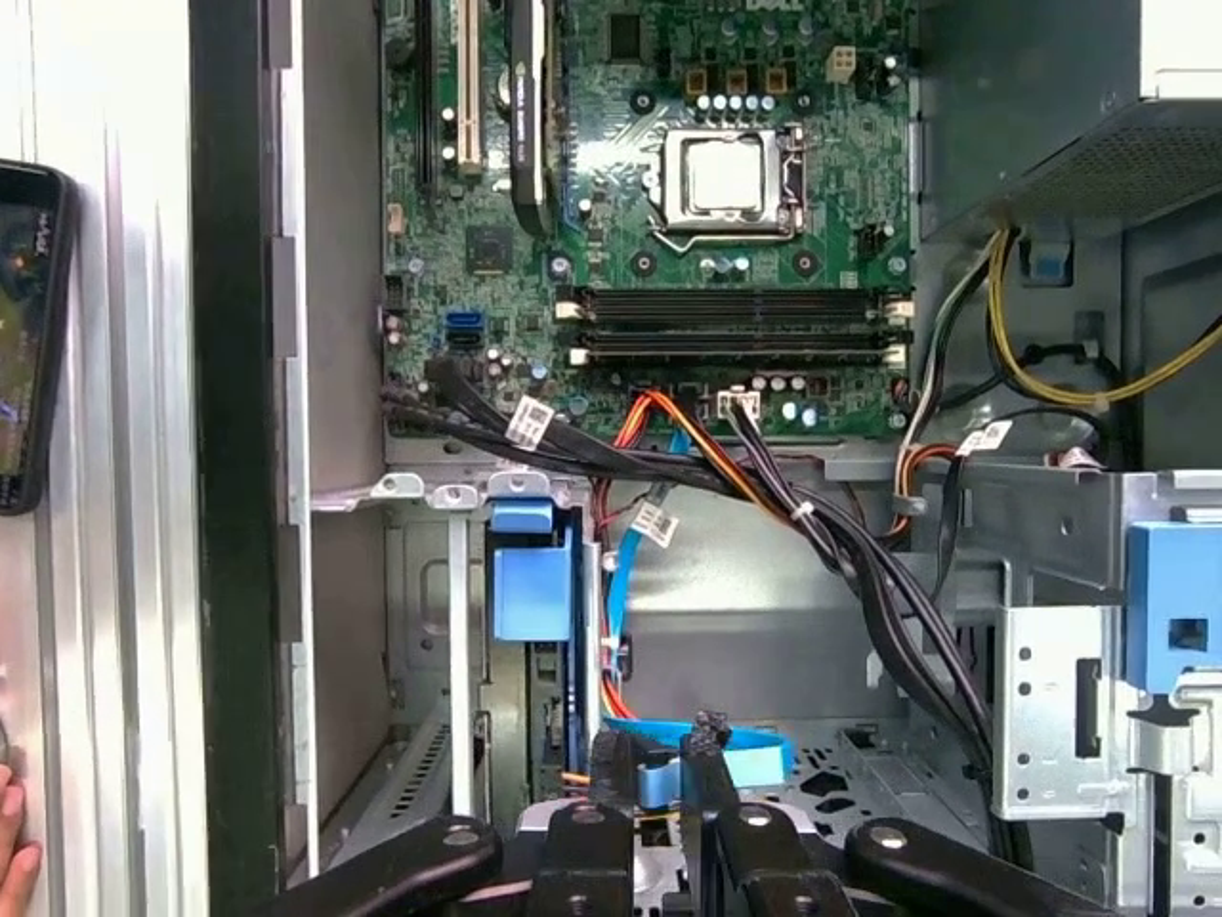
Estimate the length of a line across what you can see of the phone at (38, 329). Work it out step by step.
True span: about 16.1 cm
Edges: (38, 167), (38, 507)
Span in the image = 507 - 167 = 340 px
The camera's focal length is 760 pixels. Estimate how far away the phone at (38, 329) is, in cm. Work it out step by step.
Depth = focal length * true span / span in the image = 760 * 16.1 / 340 = 36.0 cm
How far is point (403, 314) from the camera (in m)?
0.35
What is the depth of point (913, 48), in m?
0.35
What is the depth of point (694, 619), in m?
0.37
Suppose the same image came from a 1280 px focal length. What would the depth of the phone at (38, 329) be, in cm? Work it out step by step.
Depth = focal length * true span / span in the image = 1280 * 16.1 / 340 = 60.6 cm
